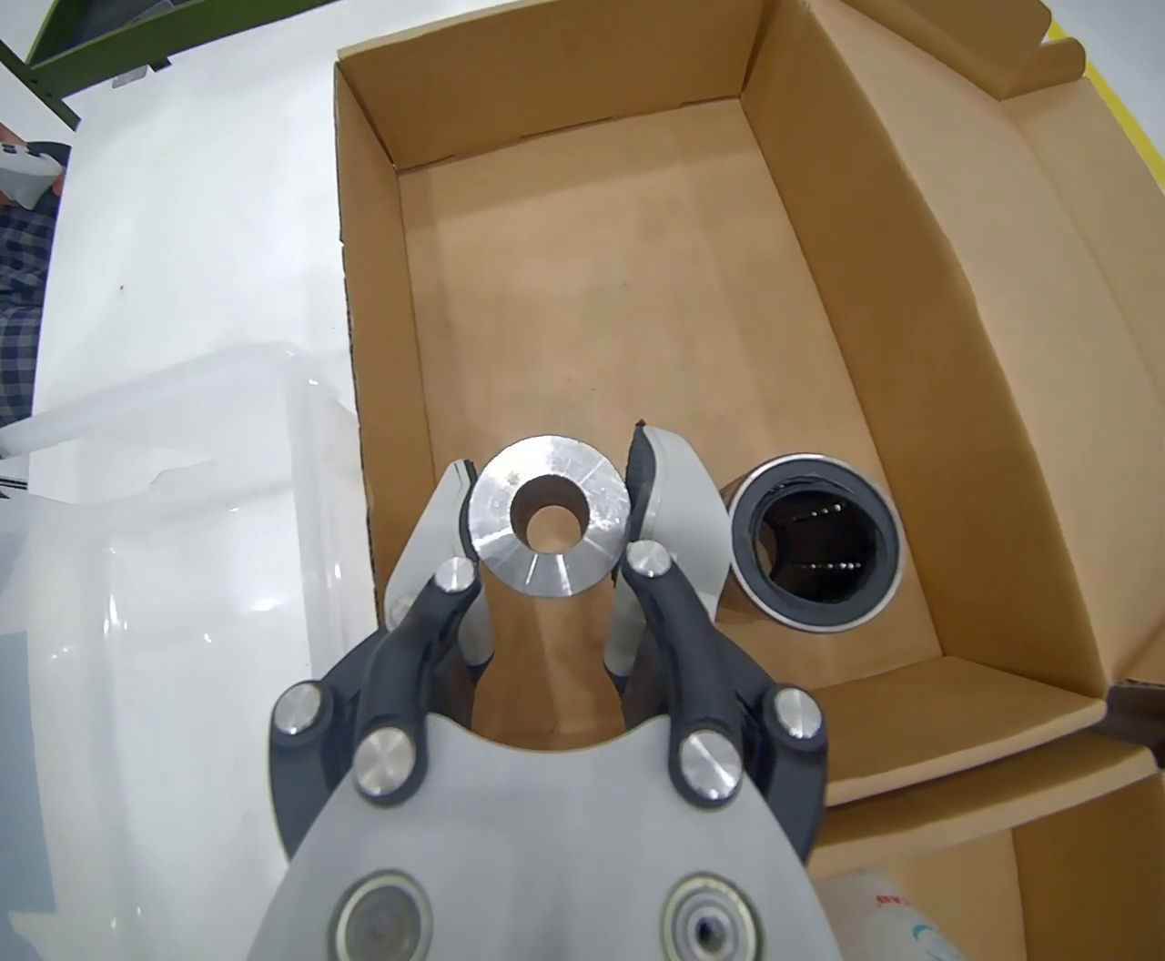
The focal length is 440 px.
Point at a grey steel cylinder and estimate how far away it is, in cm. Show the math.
Pixel: (564, 571)
Opposite edges: (537, 596), (558, 435)
Size in pixels = √((558 - 537)² + (596 - 435)²) = 162 px
Actual size ≈ 4.0 cm
Distance = focal length × actual size / size in pixels = 440 × 4.0 / 162 = 10.9 cm
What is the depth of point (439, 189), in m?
0.240
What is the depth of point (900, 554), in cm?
11.8
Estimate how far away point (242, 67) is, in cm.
28.5
